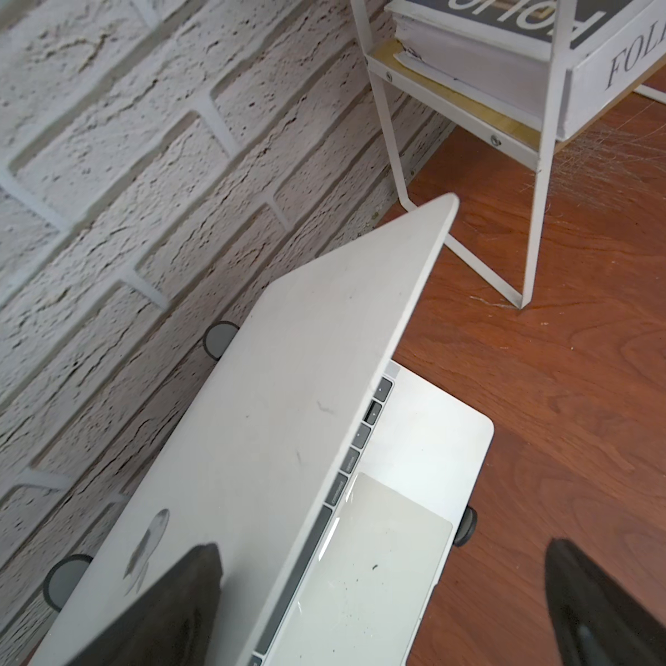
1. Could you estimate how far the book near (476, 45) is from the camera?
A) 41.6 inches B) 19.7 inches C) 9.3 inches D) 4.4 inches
C
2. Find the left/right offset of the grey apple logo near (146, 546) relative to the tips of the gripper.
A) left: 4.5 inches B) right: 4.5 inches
A
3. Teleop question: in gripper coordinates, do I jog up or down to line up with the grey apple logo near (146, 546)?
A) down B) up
A
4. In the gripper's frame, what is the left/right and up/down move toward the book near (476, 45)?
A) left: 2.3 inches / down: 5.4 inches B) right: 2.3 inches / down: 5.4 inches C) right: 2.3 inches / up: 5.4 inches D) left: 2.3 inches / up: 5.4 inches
C
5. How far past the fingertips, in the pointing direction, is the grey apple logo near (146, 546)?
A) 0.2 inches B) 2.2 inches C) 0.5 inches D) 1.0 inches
B
